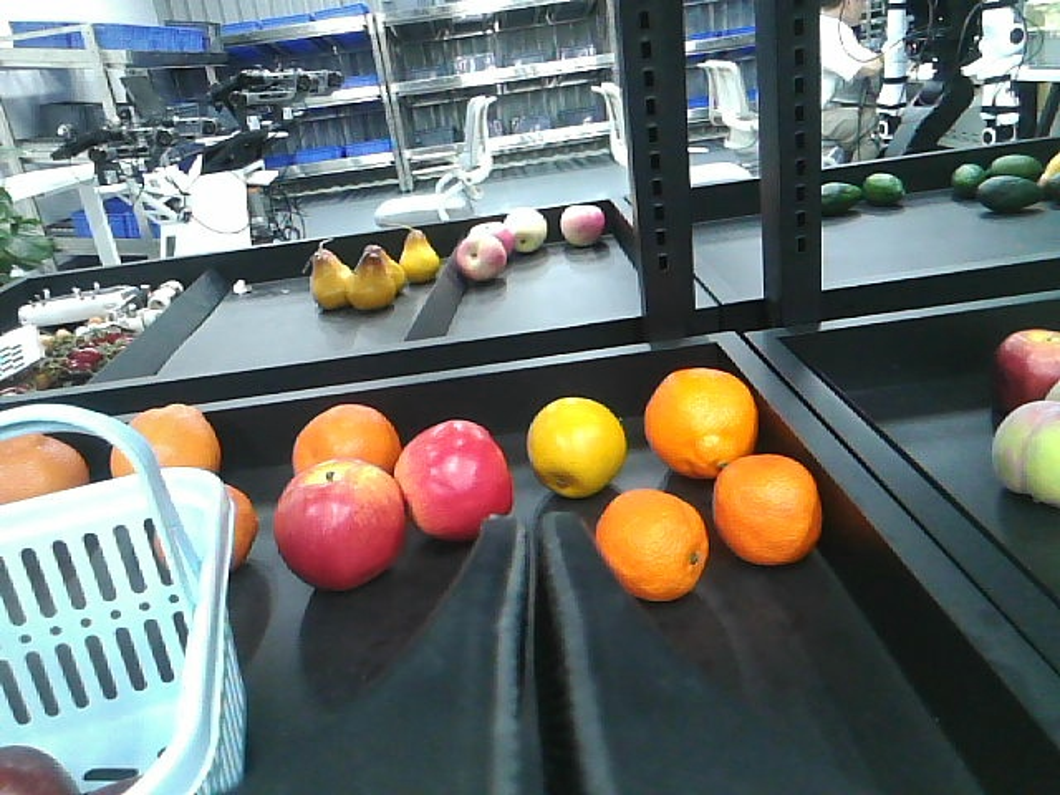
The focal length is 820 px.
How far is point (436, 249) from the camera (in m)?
1.502
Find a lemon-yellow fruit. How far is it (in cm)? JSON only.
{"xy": [578, 444], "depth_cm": 64.3}
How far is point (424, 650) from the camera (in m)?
0.082
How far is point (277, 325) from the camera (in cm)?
127.0
